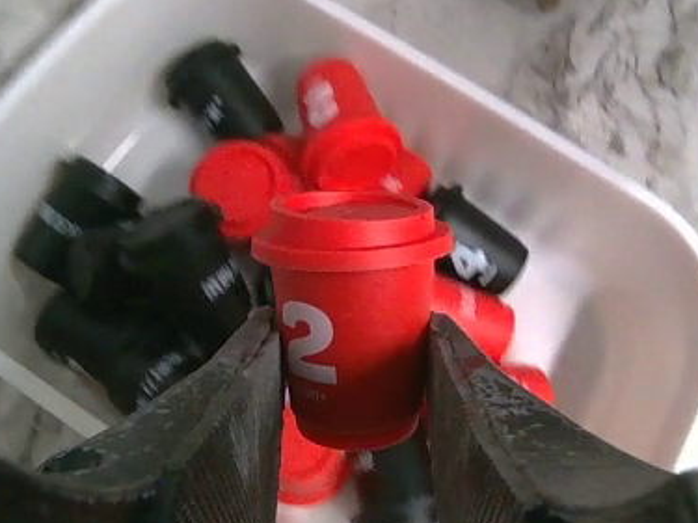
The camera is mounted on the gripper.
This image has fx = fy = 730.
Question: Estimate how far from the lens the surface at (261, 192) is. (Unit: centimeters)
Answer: Looks like 25.5 centimeters.

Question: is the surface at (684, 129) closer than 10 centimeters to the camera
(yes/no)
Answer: no

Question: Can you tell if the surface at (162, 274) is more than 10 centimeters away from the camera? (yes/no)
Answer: yes

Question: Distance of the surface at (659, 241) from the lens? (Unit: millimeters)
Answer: The camera is 250 millimeters from the surface at (659, 241).

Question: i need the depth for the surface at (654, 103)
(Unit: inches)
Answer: That's 13.0 inches.

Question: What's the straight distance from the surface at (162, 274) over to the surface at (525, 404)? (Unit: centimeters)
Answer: My estimate is 15.8 centimeters.

